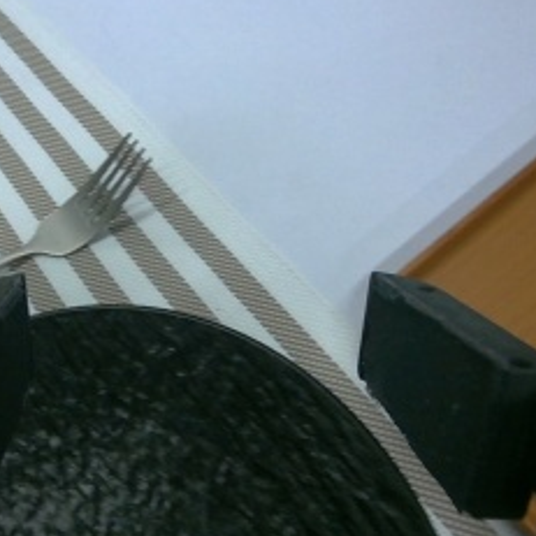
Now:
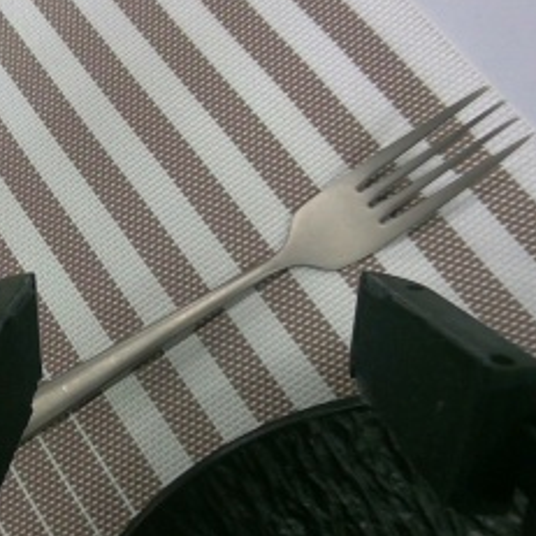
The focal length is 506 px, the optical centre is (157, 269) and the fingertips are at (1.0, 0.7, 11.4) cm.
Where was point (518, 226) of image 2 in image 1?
[180, 226]
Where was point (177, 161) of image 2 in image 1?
out of view
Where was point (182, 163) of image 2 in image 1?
out of view
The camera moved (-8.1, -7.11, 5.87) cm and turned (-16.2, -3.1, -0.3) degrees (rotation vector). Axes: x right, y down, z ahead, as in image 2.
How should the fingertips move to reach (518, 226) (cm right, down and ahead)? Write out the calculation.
In image 1: (180, 226)
Lens distortion: small
Without the rotation = (180, 226) rotated by (16.2, 3.1, 0.3) degrees = (211, 74)
Shift in x = 211 − 518 = -307 px
Pixels from centre = 211 − 157 = 54 px
Depth = (focal length × move right − pixels from centre × move ahead) / shift = (506 × (-8.1) − 54 × 5.87) / (-307) = (-4098.6 − 316.98) / (-307) = -4415.58 / (-307) = 14.4 cm
Right of the camera = (x − centre x) × depth / focal length = (518 − 157) × 14.4 / 506 = 10.3 cm
Down from the camera = (y − centre y) × depth / focal length = (226 − 269) × 14.4 / 506 = -1.2 cm
Offset = (right, down, depth) − fingertips = (10.3, -1.2, 14.4) − (1.0, 0.7, 11.4) = (9.3, -1.9, 3.0) cm
Between the fingers? no
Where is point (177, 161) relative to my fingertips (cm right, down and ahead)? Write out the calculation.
In image 1: out of view, so can't triangulate
Depth ≈ 17.0 cm
Right of the camera = (x − centre x) × depth / focal length = (177 − 157) × 17.0 / 506 = 0.7 cm
Down from the camera = (y − centre y) × depth / focal length = (161 − 269) × 17.0 / 506 = -3.6 cm
Offset = (right, down, depth) − fingertips = (0.7, -3.6, 17.0) − (1.0, 0.7, 11.4) = (-0.3, -4.3, 5.6) cm
Between the fingers? no
